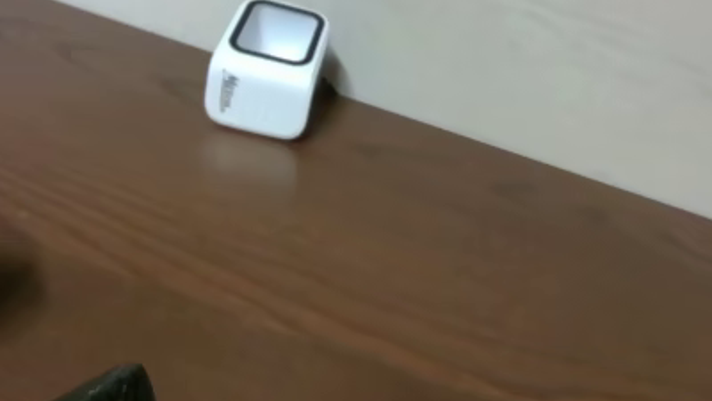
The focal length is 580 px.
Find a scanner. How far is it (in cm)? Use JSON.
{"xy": [267, 70], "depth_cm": 48.0}
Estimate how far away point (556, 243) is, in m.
0.486
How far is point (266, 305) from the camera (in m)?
0.336
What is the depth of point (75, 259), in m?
0.326
